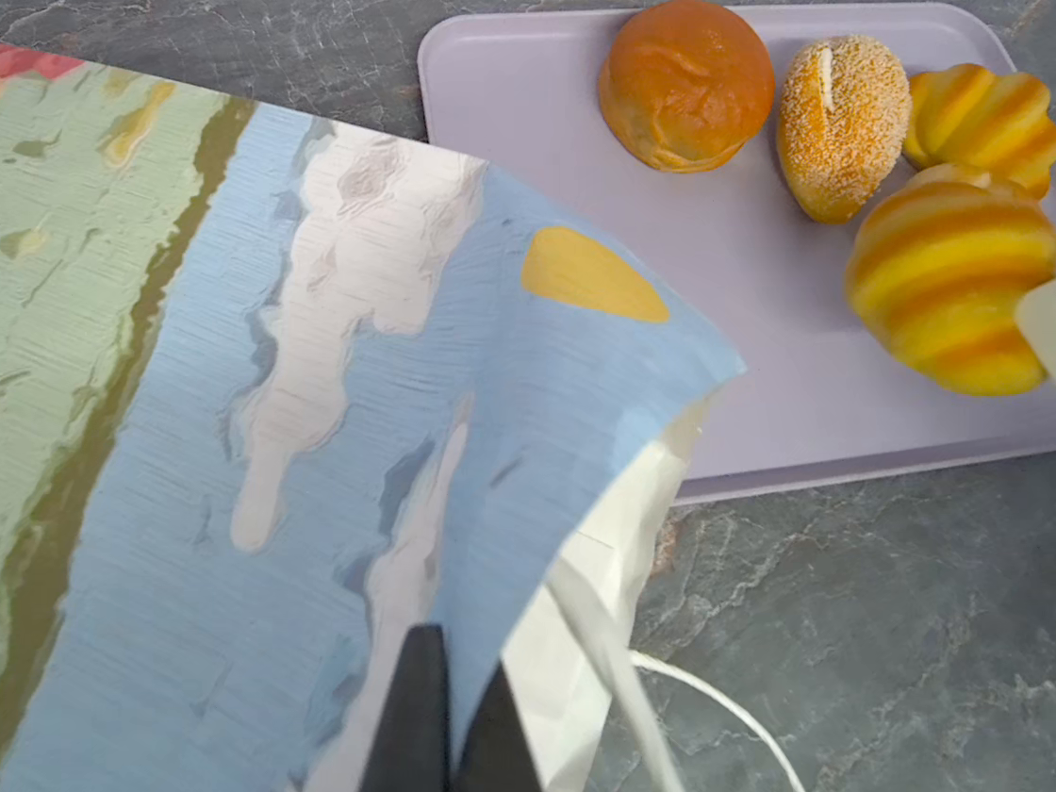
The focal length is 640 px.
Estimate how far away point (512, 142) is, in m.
0.357
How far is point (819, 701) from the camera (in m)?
0.269
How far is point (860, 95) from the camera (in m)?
0.328
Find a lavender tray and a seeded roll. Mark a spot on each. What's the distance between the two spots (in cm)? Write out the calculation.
Lavender tray: at (548, 135), depth: about 36.1 cm
Seeded roll: at (844, 125), depth: about 32.9 cm
Difference across the image: about 14.7 cm
Depth difference = 36.1 - 32.9 = 3.2 cm
Total distance = sqrt(difference across the image^2 + depth difference^2) = sqrt(14.7^2 + 3.2^2) = 15.0 cm
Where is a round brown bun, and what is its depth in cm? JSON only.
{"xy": [686, 83], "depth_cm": 32.9}
